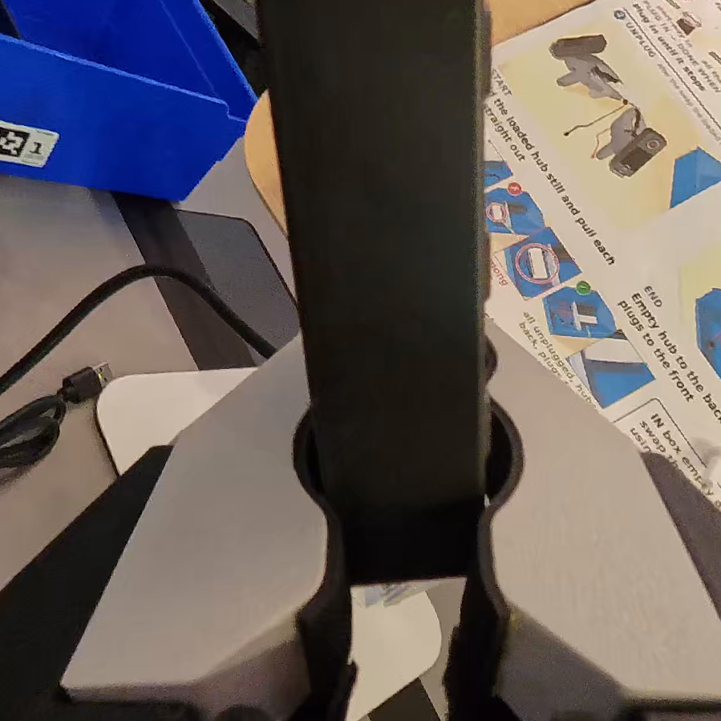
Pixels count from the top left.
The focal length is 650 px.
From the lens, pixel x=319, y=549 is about 77 mm away.
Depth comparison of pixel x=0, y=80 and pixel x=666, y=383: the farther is pixel x=0, y=80.
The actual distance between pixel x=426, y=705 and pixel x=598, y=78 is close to 360 mm.
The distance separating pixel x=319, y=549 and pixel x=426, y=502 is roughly 16 mm.
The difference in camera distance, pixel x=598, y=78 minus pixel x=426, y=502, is 233 mm.
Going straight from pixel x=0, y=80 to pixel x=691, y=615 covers 413 mm.
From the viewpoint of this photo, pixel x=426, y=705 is 377 mm away.
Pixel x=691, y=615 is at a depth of 67 mm.
